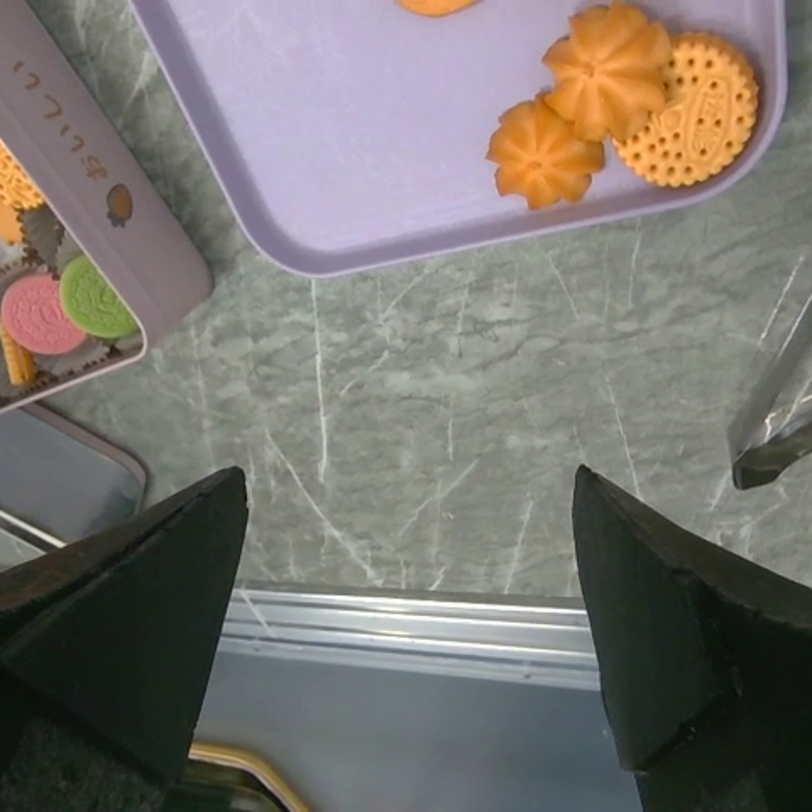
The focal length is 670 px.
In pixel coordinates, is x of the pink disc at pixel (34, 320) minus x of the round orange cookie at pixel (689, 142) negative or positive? Negative.
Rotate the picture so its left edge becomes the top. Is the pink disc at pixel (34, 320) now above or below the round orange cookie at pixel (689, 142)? Above.
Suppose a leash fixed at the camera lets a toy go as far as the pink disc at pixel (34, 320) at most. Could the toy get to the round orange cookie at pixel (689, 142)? Yes.
